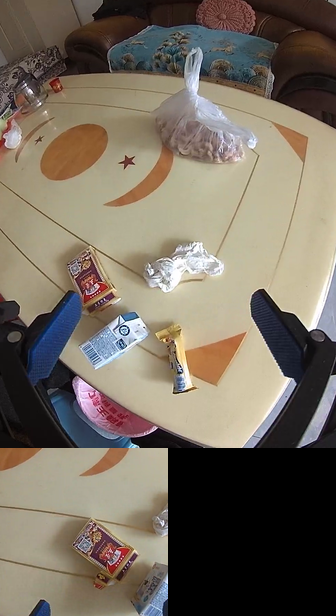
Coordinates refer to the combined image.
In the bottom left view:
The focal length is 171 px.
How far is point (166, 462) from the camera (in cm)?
29.9
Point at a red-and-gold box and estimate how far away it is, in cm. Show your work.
Location: (105, 551)
Endpoints: (75, 538), (125, 574)
Span in pixels = sqrt((125 - 75)^2 + (574 - 538)^2) = 62 px
True span: about 9.8 cm
Depth = focal length * true span / span in pixels = 171 * 9.8 / 62 = 27.0 cm
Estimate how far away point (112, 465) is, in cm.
28.9
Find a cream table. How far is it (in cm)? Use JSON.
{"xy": [11, 524], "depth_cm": 27.2}
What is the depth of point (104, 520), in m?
0.288
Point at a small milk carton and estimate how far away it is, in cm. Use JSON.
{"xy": [159, 593], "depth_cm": 22.7}
